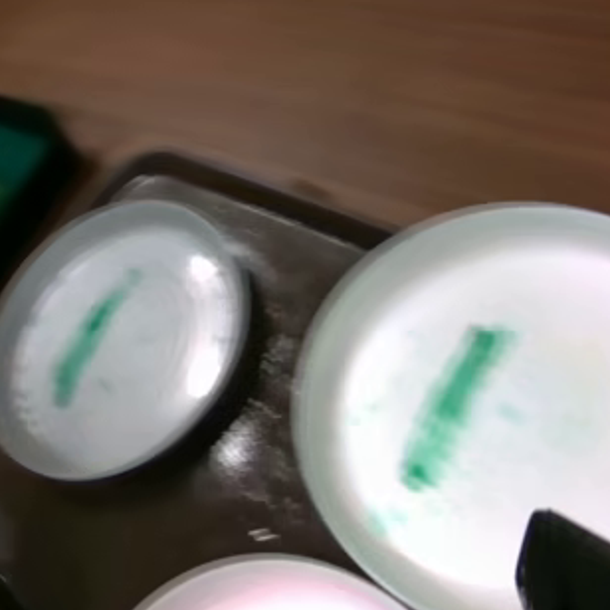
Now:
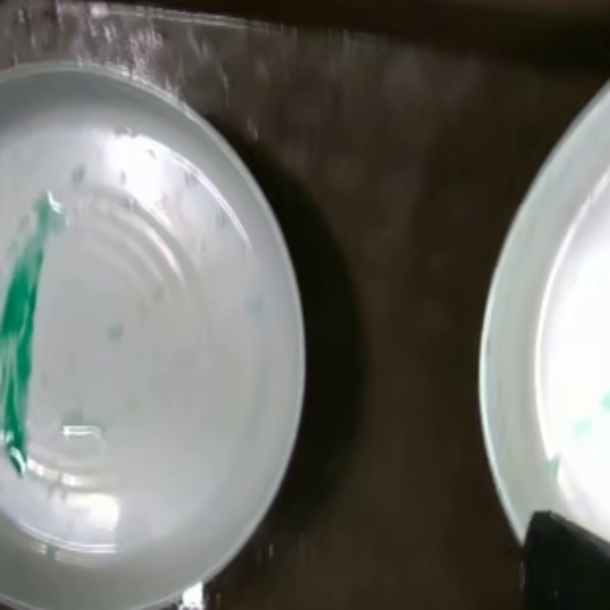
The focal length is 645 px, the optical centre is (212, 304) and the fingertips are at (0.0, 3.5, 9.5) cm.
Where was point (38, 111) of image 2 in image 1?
[152, 225]
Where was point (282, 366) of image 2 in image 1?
[219, 370]
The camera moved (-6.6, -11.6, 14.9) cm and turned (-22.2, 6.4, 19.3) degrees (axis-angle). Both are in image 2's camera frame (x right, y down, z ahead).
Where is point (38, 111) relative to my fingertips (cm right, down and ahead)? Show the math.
Same point in image 1: (152, 225)
Lens distortion: small
With the camera's turn undone = (152, 225) rotated by (22.2, -6.4, -19.3) degrees = (-7, -12)
Shift in y = -12 − 111 = -123 px
Pixels from centre = -12 − 304 = -316 px
Depth = (focal length × move down − pixels from centre × move ahead) ÷ shift = (645 × (-11.6) − (-316) × 14.9) ÷ (-123) = (-7482 − (-4708.4)) ÷ (-123) = -2773.6 ÷ (-123) = 22.5 cm
Right of the camera = (x − centre x) × depth ÷ focal length = (38 − 212) × 22.5 ÷ 645 = -6.1 cm
Down from the camera = (y − centre y) × depth ÷ focal length = (111 − 304) × 22.5 ÷ 645 = -6.7 cm
Offset = (right, down, depth) − fingertips = (-6.1, -6.7, 22.5) − (0.0, 3.5, 9.5) = (-6.1, -10.2, 13.0) cm
If I closed now, would that point be between the fingertips? no
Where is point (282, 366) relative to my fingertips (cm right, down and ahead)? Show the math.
Same point in image 1: (219, 370)
Lens distortion: small
With the camera's turn undone = (219, 370) rotated by (22.2, -6.4, -19.3) degrees = (125, 125)
Shift in y = 125 − 366 = -241 px
Pixels from centre = 125 − 304 = -179 px
Depth = (focal length × move down − pixels from centre × move ahead) ÷ shift = (645 × (-11.6) − (-179) × 14.9) ÷ (-241) = (-7482 − (-2667.1)) ÷ (-241) = -4814.9 ÷ (-241) = 20.0 cm
Right of the camera = (x − centre x) × depth ÷ focal length = (282 − 212) × 20.0 ÷ 645 = 2.2 cm
Down from the camera = (y − centre y) × depth ÷ focal length = (366 − 304) × 20.0 ÷ 645 = 1.9 cm
Offset = (right, down, depth) − fingertips = (2.2, 1.9, 20.0) − (0.0, 3.5, 9.5) = (2.2, -1.6, 10.5) cm
If I closed now, would that point be between the fingertips? no
